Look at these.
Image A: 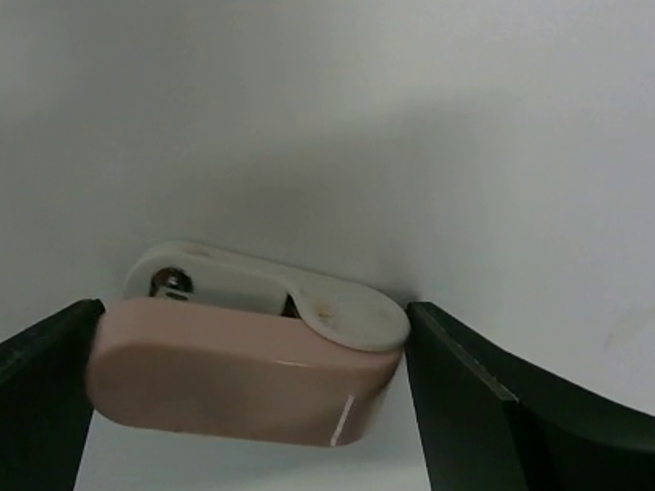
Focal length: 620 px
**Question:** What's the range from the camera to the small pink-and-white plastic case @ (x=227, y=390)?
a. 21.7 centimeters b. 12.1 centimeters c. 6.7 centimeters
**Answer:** b. 12.1 centimeters

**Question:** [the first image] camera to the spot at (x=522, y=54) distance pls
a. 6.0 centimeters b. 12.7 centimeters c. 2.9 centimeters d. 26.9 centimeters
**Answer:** b. 12.7 centimeters

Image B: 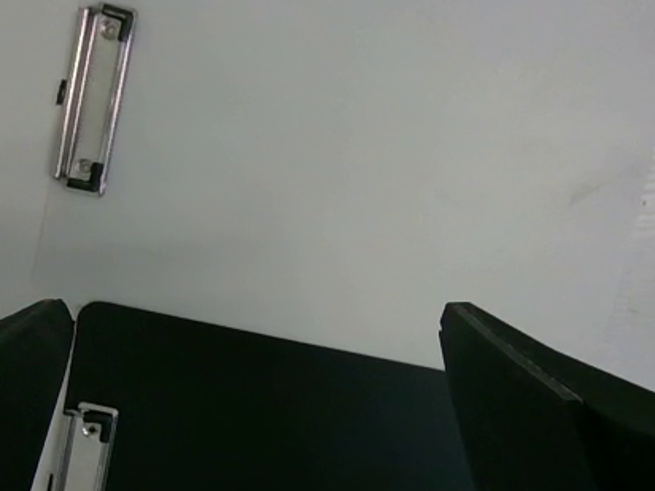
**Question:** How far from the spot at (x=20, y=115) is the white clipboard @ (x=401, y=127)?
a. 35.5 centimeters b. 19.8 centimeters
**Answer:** b. 19.8 centimeters

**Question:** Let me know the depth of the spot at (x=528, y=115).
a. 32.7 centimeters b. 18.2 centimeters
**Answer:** a. 32.7 centimeters

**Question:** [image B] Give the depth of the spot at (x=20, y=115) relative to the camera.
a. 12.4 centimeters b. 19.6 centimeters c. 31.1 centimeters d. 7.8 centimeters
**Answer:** c. 31.1 centimeters

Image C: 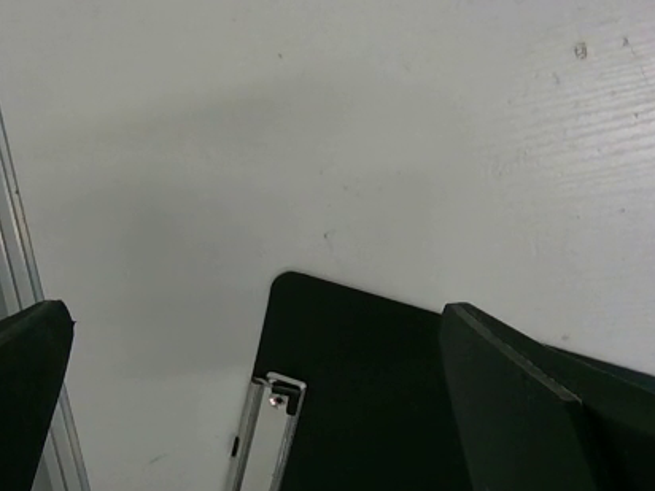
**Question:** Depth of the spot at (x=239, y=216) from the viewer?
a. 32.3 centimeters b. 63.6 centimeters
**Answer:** a. 32.3 centimeters

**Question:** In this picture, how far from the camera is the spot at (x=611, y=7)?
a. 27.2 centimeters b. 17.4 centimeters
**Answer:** a. 27.2 centimeters

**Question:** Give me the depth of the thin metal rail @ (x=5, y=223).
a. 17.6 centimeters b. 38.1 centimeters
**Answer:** b. 38.1 centimeters

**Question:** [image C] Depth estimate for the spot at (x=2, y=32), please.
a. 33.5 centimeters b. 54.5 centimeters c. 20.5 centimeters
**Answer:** a. 33.5 centimeters

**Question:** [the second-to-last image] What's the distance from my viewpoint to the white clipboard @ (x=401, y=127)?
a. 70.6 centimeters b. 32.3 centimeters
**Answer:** b. 32.3 centimeters

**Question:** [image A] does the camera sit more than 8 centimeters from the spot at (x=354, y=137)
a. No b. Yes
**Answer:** b. Yes

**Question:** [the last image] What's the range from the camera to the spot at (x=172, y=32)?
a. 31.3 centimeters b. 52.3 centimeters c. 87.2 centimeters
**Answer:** a. 31.3 centimeters

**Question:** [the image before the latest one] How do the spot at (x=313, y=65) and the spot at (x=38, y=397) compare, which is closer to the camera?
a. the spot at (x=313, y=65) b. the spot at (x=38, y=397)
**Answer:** b. the spot at (x=38, y=397)

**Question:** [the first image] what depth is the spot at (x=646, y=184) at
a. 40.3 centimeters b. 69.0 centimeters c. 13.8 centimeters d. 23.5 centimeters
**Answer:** c. 13.8 centimeters

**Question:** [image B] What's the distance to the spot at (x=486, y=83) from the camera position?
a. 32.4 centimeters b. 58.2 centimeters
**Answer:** a. 32.4 centimeters

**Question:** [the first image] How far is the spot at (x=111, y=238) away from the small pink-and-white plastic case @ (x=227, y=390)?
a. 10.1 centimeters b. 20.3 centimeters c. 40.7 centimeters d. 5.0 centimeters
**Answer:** d. 5.0 centimeters

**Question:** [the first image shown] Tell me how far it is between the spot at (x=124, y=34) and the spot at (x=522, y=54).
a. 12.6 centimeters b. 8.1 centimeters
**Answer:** b. 8.1 centimeters

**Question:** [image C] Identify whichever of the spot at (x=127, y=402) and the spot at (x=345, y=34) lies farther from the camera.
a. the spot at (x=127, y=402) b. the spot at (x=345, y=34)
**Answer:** a. the spot at (x=127, y=402)

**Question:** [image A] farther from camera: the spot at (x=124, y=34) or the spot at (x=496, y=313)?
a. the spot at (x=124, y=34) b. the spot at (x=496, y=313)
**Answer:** b. the spot at (x=496, y=313)

